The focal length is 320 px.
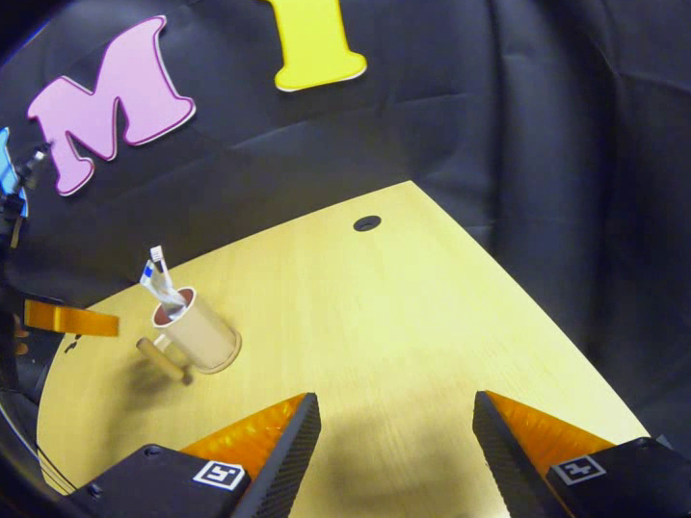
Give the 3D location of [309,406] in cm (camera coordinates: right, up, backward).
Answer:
(-1.9, -8.0, -13.3)

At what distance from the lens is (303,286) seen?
0.472m

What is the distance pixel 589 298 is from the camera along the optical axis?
49.6 cm

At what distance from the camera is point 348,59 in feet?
1.490

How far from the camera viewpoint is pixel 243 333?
16.64 inches

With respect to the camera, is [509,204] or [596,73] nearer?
[596,73]

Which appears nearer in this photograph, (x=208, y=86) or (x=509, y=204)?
(x=208, y=86)

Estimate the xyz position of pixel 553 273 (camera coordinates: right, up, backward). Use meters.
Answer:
(0.446, -0.035, -0.561)

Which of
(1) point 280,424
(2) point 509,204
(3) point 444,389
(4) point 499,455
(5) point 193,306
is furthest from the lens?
(2) point 509,204

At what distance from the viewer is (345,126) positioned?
0.552 m

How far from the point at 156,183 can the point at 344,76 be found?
0.431 meters

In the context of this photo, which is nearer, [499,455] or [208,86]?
[499,455]

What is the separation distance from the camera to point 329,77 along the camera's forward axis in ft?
1.558

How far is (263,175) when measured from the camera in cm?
59.3

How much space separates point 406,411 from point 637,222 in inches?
17.70

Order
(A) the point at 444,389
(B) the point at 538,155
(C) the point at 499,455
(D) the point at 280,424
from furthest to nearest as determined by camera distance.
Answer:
(B) the point at 538,155 > (A) the point at 444,389 > (D) the point at 280,424 > (C) the point at 499,455

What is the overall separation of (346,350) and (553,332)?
0.228 meters

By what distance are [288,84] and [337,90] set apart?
0.093 metres

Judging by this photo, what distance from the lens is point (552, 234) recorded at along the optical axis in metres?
0.527

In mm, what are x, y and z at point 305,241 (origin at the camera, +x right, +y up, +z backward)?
(-76, 39, -590)

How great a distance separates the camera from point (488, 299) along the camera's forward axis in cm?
32.9

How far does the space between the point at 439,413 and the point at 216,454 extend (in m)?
0.214

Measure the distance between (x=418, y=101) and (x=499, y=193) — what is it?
0.285m
